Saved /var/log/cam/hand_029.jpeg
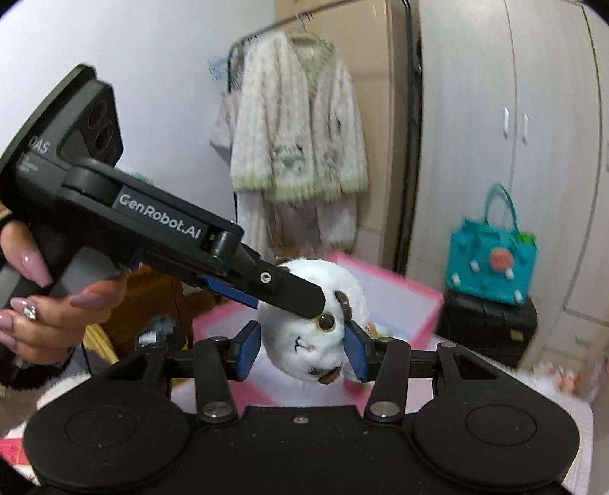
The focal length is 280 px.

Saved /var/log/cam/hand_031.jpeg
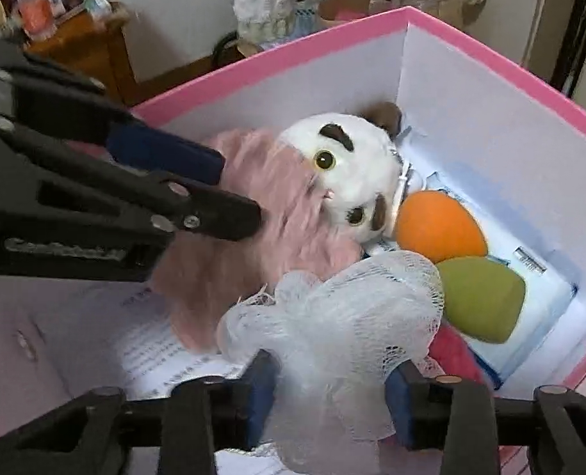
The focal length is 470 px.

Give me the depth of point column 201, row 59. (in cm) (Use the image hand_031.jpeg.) 148.8 centimeters
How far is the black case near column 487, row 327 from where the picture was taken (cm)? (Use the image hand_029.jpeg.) 75.6 centimeters
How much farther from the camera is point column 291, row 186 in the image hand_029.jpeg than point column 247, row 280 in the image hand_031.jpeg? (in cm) 78.0 centimeters
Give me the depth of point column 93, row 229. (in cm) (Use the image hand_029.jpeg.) 9.2 centimeters
